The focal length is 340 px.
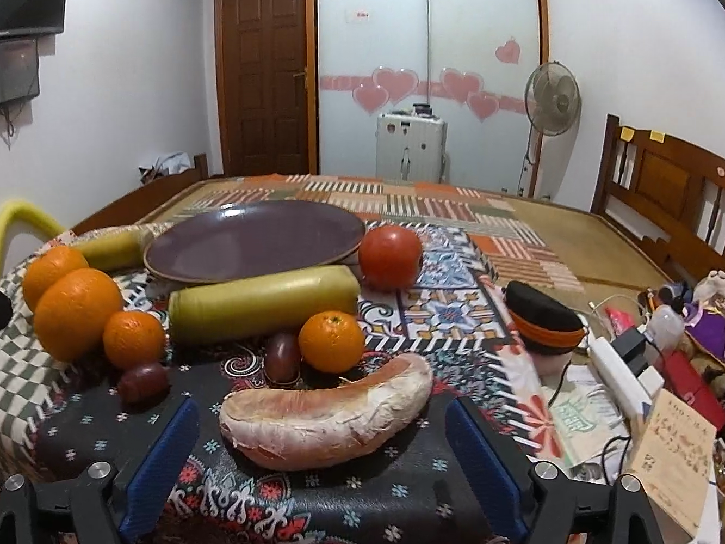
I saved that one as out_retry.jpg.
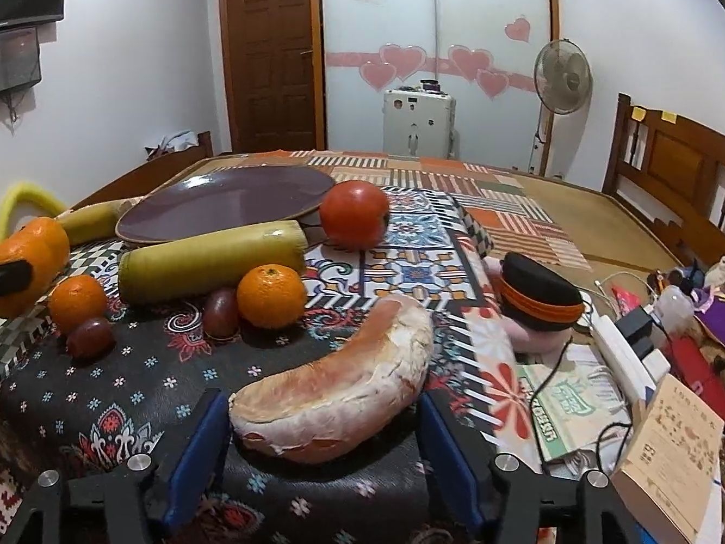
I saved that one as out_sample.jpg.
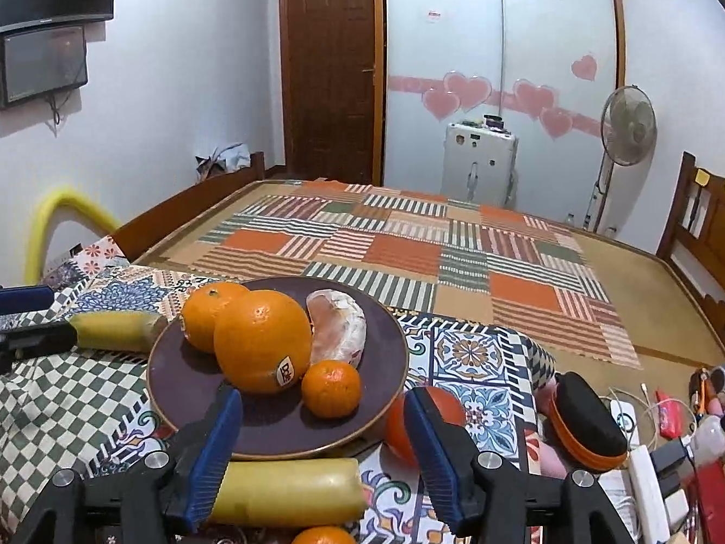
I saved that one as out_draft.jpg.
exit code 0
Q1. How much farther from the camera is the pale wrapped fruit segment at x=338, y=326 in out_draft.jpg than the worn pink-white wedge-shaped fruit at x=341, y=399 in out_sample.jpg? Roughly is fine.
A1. 151 mm

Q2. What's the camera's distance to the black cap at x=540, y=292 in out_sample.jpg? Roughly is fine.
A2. Approximately 331 mm

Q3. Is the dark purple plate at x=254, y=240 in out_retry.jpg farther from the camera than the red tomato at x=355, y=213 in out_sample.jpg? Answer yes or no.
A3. Yes

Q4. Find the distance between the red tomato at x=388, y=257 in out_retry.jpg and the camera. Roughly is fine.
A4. Approximately 220 mm

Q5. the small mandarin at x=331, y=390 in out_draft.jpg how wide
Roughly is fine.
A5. Approximately 37 mm

